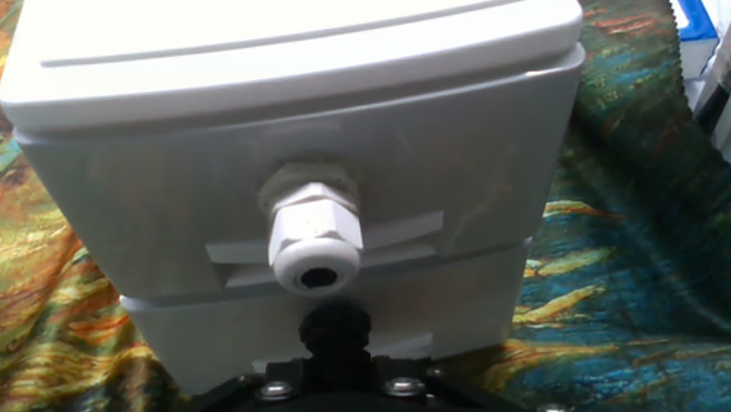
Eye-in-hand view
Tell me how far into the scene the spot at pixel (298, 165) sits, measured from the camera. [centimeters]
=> 19.3 cm
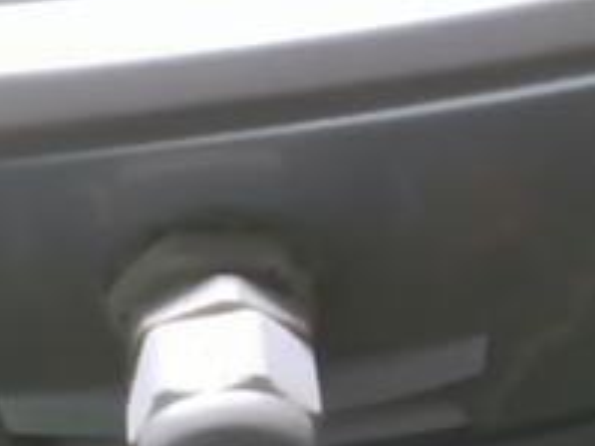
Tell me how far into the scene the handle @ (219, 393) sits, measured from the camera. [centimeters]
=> 17.7 cm
